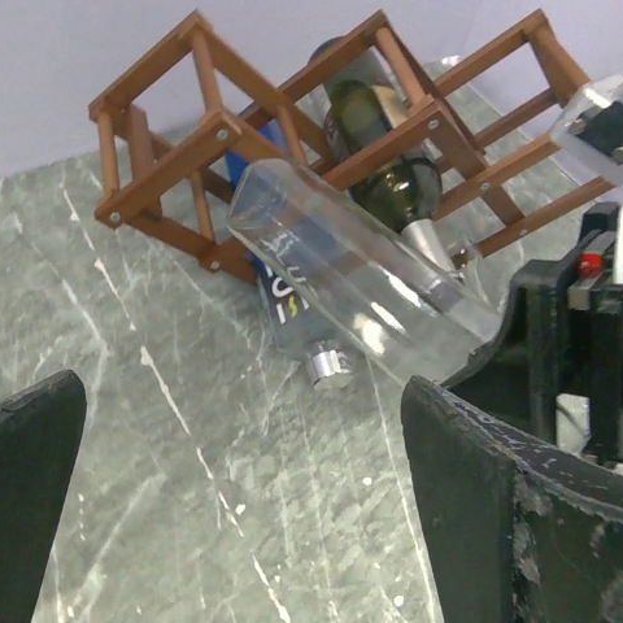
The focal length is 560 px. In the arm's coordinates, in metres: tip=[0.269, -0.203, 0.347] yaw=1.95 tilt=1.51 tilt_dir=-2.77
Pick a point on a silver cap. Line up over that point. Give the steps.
Silver cap: at (329, 364)
Going straight down, the gripper lands at: (200, 593)
Offset right in the picture ~ 0.088 m
Offset up in the picture ~ 0.156 m
Picture right, in the arm's axes = (cos(yaw), sin(yaw)) = (cos(1.95), sin(1.95)) = (-0.370, 0.929)
Picture up, in the arm's axes = (-sin(yaw), cos(yaw)) = (-0.929, -0.370)
Move = offset right * picture right + offset up * picture up = 0.088 * (-0.370, 0.929) + 0.156 * (-0.929, -0.370) = (-0.177, 0.024) m
Goal = tip + move = (0.269, -0.203) + (-0.177, 0.024) = (0.092, -0.179) m
Length of the move = sqrt((-0.177)**2 + 0.024**2) = 0.179 m
Lined up to begin with (within 0.02 m)? 0.179 >= 0.02, so no
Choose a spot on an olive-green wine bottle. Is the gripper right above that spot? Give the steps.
Olive-green wine bottle: at (364, 109)
Going straight down, the gripper lands at: (200, 593)
Offset right in the picture ~ 0.108 m
Offset up in the picture ~ 0.353 m
Picture right, in the arm's axes = (cos(yaw), sin(yaw)) = (cos(1.95), sin(1.95)) = (-0.370, 0.929)
Picture up, in the arm's axes = (-sin(yaw), cos(yaw)) = (-0.929, -0.370)
Move = offset right * picture right + offset up * picture up = 0.108 * (-0.370, 0.929) + 0.353 * (-0.929, -0.370) = (-0.368, -0.030) m
Goal = tip + move = (0.269, -0.203) + (-0.368, -0.030) = (-0.099, -0.233) m
Length of the move = sqrt((-0.368)**2 + (-0.030)**2) = 0.369 m
Lined up (within 0.02 m)? 0.369 >= 0.02, so no
